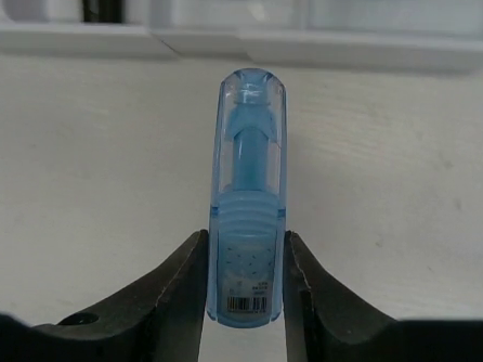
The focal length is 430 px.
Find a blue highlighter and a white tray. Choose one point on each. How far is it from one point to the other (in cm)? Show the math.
Blue highlighter: at (248, 183), depth ≈ 13.2 cm
White tray: at (477, 5), depth ≈ 22.2 cm
Difference across the image ≈ 15.2 cm
Depth difference = 22.2 - 13.2 = 9.0 cm
Total distance = sqrt(difference across the image^2 + depth difference^2) = sqrt(15.2^2 + 9.0^2) = 17.7 cm
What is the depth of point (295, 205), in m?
0.24
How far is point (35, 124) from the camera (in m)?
0.27
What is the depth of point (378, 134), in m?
0.23
